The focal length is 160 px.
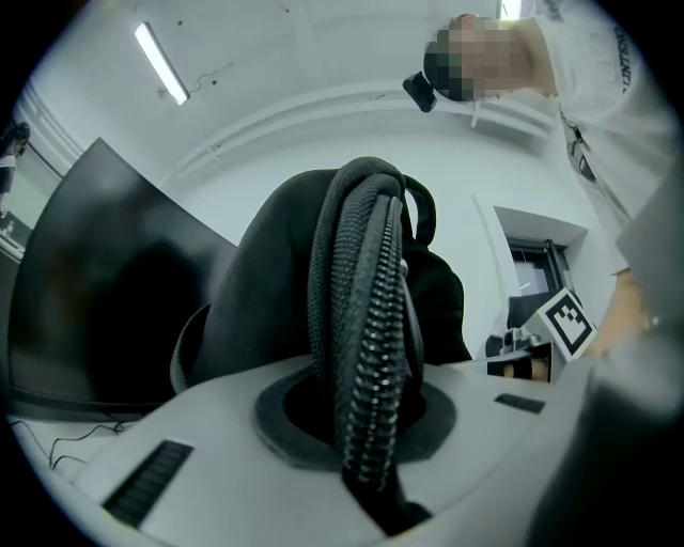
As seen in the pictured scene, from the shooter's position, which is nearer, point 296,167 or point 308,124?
point 296,167

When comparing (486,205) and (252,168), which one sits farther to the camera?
(252,168)

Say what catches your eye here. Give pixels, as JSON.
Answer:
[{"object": "backpack", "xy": [267, 278]}]

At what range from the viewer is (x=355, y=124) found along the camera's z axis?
1.379 meters

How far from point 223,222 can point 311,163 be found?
2.914 feet

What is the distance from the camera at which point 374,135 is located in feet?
4.013

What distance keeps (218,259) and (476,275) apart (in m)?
0.914

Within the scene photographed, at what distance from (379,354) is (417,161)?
1340 mm

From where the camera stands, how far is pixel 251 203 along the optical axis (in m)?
1.145

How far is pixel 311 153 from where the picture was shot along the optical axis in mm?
1272

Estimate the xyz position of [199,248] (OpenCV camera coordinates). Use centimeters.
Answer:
(-26.7, -4.5, 23.7)

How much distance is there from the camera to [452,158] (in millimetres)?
935

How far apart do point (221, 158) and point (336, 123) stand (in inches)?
60.00

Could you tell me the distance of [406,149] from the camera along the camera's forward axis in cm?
106.0

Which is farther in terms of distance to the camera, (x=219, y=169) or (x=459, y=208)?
(x=219, y=169)

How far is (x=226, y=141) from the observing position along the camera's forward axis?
1307mm

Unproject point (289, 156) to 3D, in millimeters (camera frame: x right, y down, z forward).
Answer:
(-540, -1141, 1338)

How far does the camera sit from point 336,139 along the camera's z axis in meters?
1.305
